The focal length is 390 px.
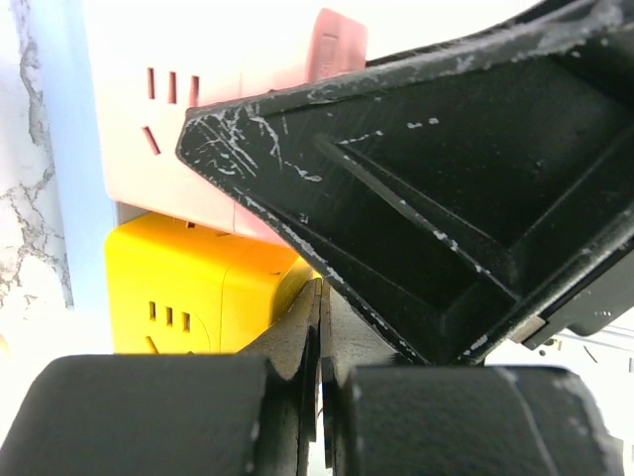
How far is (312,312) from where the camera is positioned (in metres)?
0.11

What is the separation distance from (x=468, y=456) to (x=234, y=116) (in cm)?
7.3

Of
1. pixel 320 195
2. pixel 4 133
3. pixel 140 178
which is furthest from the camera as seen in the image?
pixel 4 133

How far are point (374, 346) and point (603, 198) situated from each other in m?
0.05

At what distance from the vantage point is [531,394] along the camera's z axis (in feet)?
0.10

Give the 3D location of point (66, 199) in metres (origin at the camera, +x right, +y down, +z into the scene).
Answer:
(-0.097, -0.015, 0.146)

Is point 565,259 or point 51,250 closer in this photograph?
point 565,259

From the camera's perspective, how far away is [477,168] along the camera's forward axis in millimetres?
70

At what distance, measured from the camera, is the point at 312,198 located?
0.08 metres

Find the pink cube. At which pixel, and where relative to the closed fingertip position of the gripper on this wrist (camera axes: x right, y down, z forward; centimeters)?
(210,64), offset (-2.4, -5.8, -6.3)

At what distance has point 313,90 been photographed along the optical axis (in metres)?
0.07

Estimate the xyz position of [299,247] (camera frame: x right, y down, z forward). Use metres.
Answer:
(-0.005, 0.002, 0.086)

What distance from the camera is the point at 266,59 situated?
0.08 meters

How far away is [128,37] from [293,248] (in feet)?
0.21

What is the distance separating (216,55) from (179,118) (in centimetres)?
1.9

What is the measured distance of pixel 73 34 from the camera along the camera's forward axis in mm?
141

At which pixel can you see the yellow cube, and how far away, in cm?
(188, 297), 11.3 cm

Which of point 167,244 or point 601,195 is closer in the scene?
point 601,195

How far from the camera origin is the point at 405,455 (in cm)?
2.9
